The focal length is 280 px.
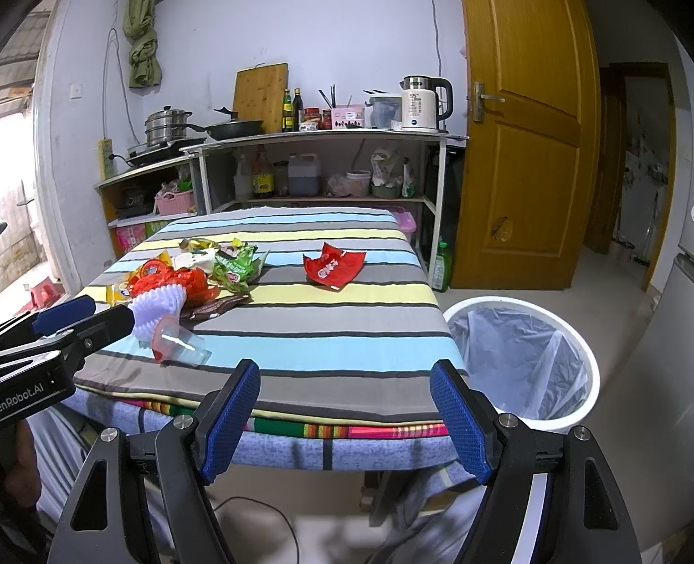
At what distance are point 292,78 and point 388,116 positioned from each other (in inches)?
24.04

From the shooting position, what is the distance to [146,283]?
28.0cm

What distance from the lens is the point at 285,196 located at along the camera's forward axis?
1398 millimetres

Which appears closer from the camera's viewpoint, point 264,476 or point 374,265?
point 374,265

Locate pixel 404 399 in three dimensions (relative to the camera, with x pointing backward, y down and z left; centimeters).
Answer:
(-20.0, 9.0, -4.5)

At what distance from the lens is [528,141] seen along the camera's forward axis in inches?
37.82

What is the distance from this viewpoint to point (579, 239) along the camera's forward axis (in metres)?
1.176

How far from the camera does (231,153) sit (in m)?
1.345

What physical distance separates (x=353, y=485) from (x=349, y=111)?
4.441 ft

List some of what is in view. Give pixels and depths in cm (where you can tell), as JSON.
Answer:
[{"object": "white bin", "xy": [522, 359], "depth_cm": 39.6}, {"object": "grey fridge", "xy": [691, 278]}, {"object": "red wrapper", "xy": [333, 269], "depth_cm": 37.8}]

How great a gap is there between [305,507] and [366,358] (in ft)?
1.727

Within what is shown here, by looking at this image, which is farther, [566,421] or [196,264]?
[196,264]

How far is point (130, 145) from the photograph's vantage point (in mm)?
1204

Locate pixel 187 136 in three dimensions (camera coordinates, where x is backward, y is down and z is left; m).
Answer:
(-1.228, -0.821, 0.880)

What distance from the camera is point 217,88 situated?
1233mm

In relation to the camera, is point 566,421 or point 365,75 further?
point 365,75

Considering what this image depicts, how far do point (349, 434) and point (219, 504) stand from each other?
1.976 ft

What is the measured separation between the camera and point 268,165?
1342 mm
